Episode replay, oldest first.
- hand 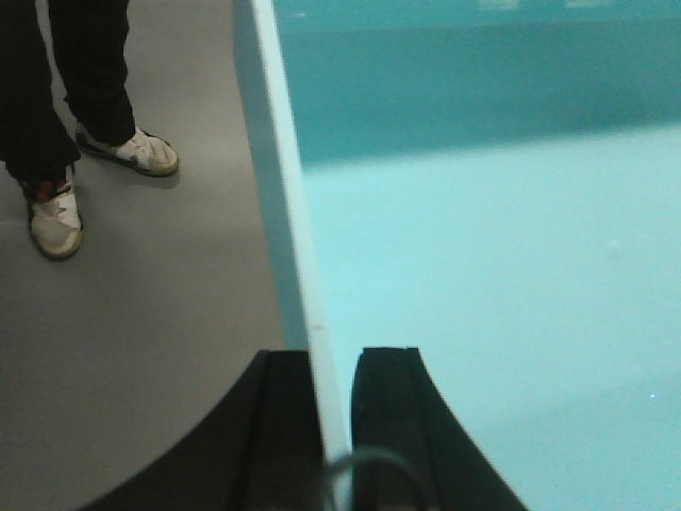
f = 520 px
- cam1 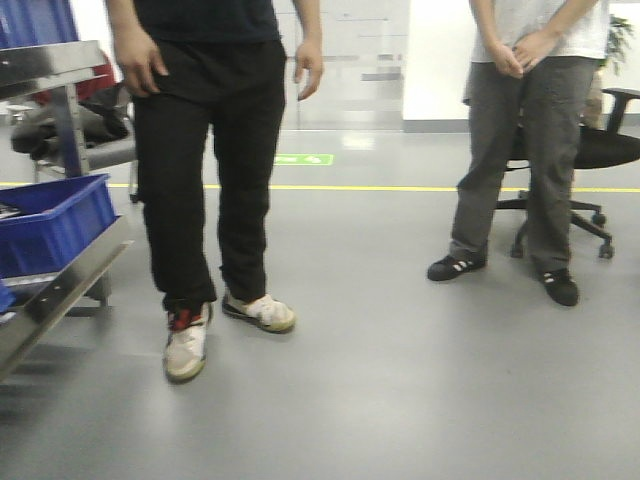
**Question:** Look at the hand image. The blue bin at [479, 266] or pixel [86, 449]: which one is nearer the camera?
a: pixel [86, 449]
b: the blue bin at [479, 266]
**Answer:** b

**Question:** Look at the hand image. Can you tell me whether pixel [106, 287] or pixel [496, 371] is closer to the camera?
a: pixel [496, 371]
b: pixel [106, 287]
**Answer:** a

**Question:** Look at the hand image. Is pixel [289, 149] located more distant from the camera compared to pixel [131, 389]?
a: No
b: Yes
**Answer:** a

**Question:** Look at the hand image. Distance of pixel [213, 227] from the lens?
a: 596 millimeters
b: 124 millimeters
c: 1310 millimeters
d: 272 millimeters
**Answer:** c

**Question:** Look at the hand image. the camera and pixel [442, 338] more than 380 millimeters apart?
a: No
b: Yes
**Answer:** a

